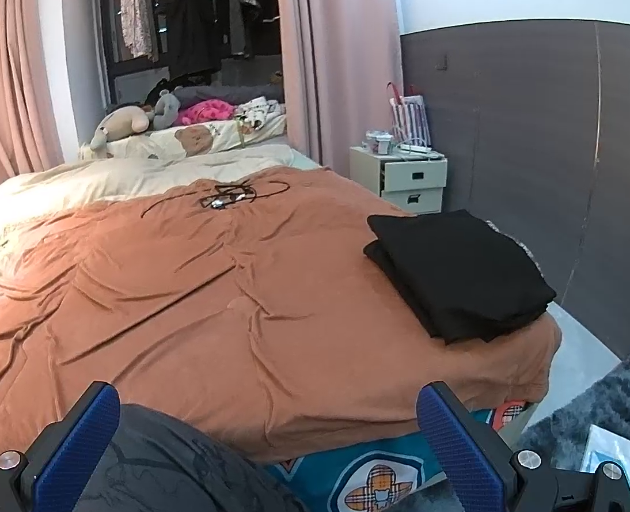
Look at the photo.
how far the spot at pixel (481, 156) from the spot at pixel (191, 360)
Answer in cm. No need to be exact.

Roughly 192 centimetres in a straight line.

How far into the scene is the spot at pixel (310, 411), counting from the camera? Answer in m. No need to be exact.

About 0.30 metres.

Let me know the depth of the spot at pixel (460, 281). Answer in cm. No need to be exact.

The camera is 39 centimetres from the spot at pixel (460, 281).

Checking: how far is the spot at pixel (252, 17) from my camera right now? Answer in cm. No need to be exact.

That's 199 centimetres.

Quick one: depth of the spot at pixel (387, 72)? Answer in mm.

About 2091 millimetres from the camera.

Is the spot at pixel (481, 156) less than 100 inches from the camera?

yes

